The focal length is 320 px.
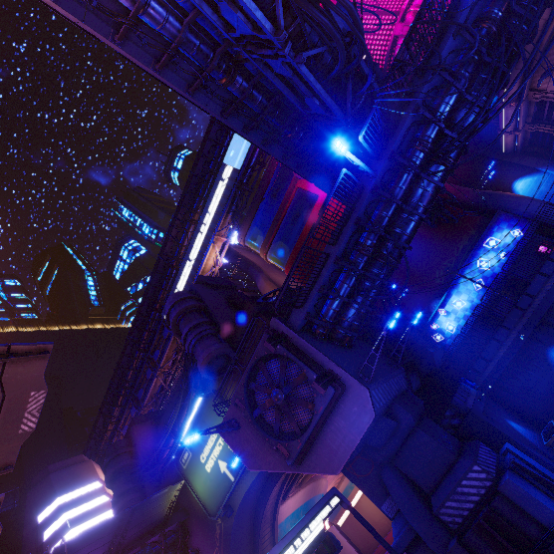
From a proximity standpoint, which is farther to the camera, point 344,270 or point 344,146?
point 344,270

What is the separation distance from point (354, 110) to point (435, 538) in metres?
18.9

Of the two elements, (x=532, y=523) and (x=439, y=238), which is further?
(x=439, y=238)

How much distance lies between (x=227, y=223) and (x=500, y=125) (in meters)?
32.8

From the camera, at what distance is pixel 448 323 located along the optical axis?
29.3 m

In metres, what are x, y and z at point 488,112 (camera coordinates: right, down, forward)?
(8.60, -6.72, 13.47)

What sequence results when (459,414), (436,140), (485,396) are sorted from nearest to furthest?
1. (436,140)
2. (459,414)
3. (485,396)

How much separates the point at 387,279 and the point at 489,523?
33.5 feet

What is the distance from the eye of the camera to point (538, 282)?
2107cm

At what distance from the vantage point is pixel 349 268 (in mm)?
15447

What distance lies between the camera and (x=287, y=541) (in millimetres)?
11380

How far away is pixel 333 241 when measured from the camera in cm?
1472

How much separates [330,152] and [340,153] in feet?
2.28

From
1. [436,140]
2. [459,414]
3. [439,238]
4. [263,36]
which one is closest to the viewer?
[263,36]

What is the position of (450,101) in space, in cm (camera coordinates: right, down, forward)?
(724, -735, 1375)

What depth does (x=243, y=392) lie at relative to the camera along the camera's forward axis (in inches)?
600

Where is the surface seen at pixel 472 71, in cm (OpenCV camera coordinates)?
(806, -850, 1365)

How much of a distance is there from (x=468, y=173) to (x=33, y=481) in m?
71.3

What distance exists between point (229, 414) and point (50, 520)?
45.4 metres

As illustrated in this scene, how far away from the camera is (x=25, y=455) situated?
207 feet

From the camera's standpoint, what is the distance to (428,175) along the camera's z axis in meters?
14.7

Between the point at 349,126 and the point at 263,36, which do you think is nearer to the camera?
the point at 263,36

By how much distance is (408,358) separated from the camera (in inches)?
873
